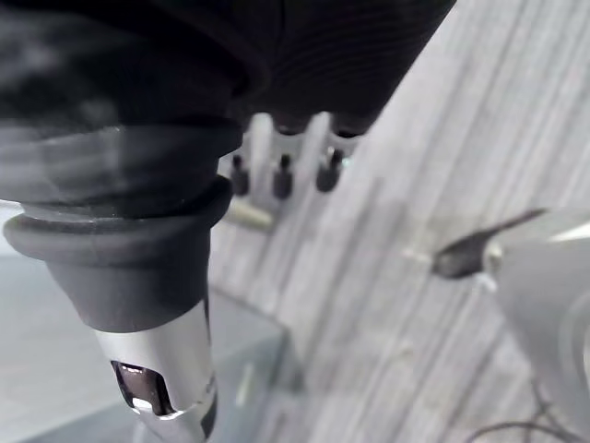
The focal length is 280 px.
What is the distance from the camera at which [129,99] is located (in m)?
0.038

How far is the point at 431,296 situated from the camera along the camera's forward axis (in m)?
0.556

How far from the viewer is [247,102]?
62mm

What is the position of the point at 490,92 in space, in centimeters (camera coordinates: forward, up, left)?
(50.9, 25.7, -37.5)

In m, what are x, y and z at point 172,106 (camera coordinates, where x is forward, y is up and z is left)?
(0.042, 0.019, 0.017)

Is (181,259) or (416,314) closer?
(181,259)

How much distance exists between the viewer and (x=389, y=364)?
1.936ft

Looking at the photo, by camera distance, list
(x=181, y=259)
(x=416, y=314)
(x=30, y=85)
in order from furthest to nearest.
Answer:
(x=416, y=314) → (x=181, y=259) → (x=30, y=85)

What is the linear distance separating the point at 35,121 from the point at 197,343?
54 mm

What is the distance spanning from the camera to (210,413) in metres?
0.099

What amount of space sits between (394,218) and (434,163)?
0.424 ft

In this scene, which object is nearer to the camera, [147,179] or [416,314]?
[147,179]

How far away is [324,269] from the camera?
0.636 metres

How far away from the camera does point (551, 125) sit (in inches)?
18.71

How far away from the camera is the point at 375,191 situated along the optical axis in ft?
1.938

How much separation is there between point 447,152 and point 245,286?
1.767 ft

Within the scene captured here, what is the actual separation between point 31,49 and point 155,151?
1.7cm

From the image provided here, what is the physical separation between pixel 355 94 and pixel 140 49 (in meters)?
0.050

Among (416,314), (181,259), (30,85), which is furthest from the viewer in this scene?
(416,314)

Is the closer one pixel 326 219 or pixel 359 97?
pixel 359 97

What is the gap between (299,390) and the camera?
66.3 cm

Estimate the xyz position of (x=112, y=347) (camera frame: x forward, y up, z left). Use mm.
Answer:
(61, -25, 39)

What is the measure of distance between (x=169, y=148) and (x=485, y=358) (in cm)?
66.9
